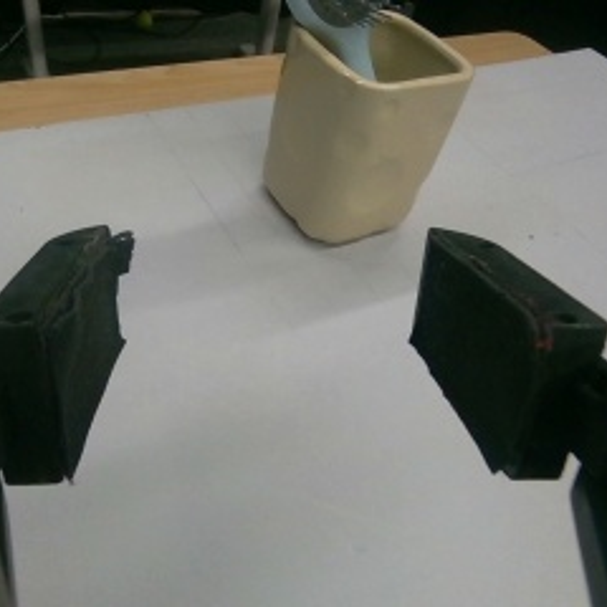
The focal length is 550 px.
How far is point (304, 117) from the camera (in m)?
0.296
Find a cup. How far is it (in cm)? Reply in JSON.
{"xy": [357, 127], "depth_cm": 27.3}
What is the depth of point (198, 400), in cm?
26.0
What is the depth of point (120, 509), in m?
0.222
